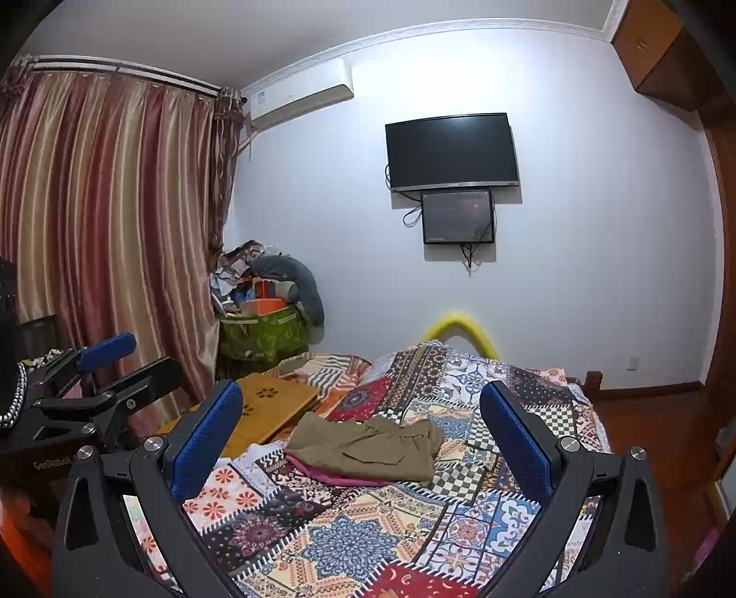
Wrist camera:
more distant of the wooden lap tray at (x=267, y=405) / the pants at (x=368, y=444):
the wooden lap tray
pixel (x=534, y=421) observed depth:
81 mm
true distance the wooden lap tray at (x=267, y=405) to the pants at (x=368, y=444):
468 mm
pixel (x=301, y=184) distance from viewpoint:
1847 mm
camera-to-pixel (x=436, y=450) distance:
495 mm
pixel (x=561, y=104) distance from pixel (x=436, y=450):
1875 mm
